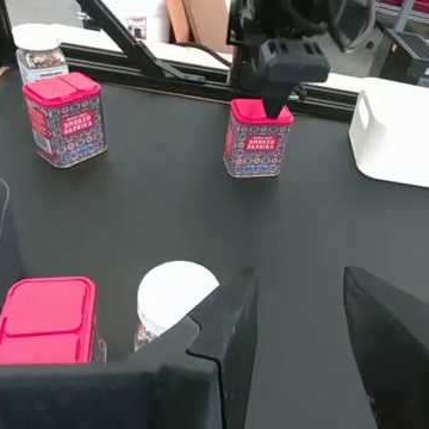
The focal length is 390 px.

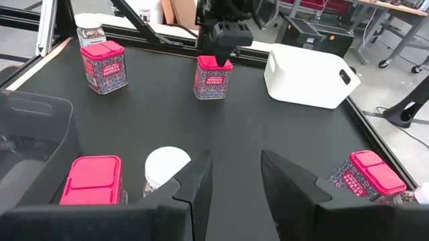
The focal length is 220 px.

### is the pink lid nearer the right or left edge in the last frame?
left

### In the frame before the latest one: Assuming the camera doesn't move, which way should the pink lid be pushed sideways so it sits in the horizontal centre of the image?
right

